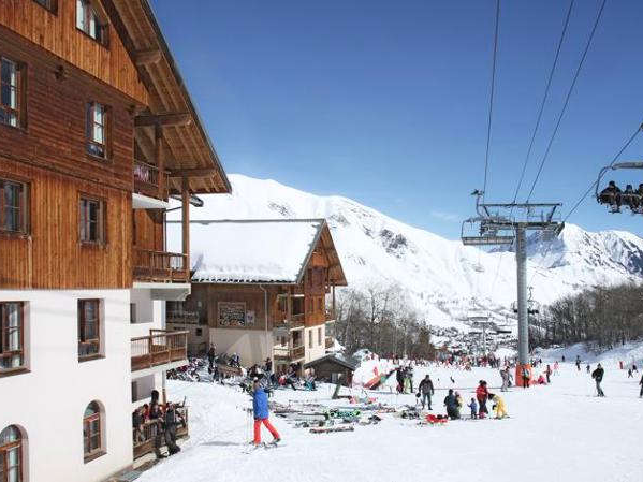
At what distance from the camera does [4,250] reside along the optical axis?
13.0 m

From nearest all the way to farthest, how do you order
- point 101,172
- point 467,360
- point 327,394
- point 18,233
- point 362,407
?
point 18,233, point 101,172, point 362,407, point 327,394, point 467,360

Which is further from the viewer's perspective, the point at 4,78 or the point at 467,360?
the point at 467,360

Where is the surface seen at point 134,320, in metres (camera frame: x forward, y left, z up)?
(22.02, 6.56, -2.79)

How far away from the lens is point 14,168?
13.4m

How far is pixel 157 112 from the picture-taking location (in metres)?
21.2

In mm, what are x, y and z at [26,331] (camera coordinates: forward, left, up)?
(13552, 6362, -1944)

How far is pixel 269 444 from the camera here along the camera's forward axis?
1769 cm

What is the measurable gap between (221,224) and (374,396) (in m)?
19.3

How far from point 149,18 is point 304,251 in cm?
2446

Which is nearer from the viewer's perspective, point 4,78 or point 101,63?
point 4,78

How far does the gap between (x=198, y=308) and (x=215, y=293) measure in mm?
1571

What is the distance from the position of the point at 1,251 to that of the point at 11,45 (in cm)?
452

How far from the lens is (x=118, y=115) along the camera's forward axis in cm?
1768

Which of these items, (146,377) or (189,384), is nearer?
(146,377)

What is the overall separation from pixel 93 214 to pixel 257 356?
2484 centimetres

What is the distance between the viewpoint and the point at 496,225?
4132cm

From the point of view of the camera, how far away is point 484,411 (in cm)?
2489

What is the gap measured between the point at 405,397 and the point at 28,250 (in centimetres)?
2298

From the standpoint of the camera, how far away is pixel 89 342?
16.0 m

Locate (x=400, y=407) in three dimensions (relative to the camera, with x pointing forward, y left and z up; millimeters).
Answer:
(27457, -3496, -7323)

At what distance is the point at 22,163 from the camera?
13.7 meters

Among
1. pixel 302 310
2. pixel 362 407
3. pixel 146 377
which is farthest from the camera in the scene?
pixel 302 310
